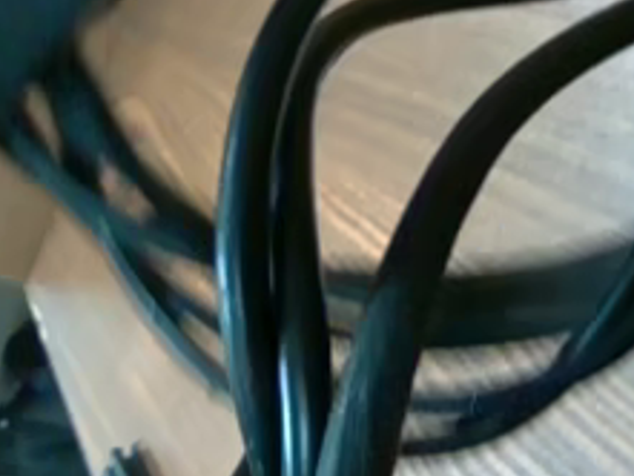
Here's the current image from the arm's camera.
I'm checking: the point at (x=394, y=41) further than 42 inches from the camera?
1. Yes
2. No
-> 2.
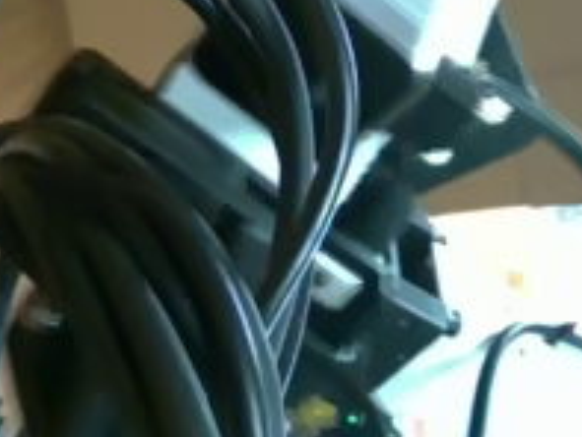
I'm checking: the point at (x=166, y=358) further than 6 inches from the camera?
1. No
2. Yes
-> 1.
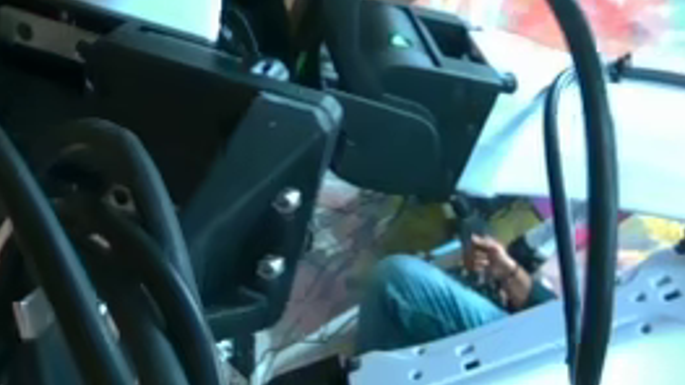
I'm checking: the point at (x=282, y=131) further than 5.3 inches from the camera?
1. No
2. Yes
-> 2.
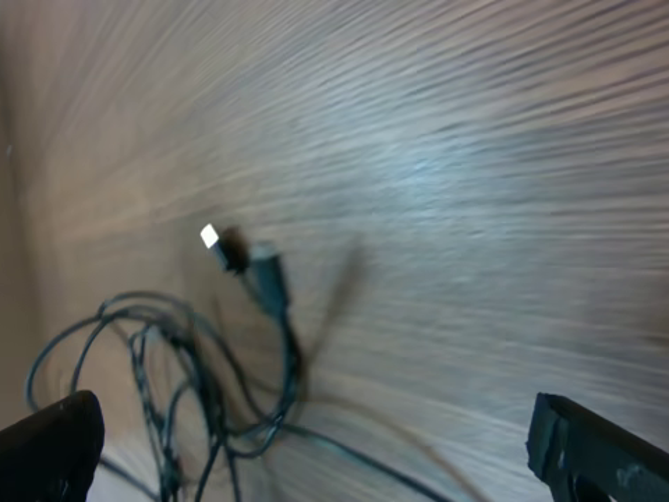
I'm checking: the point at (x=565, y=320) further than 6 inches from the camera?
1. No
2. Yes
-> 1.
